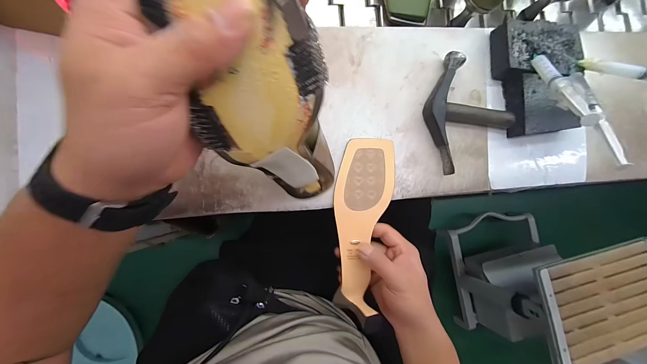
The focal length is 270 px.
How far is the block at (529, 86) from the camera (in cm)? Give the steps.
Opposite edges: (535, 20), (535, 135)
Real size ≈ 17.1 cm
Apparent size = 135 - 20 = 115 px
Distance = focal length * real size / apparent size = 270 * 17.1 / 115 = 40.1 cm
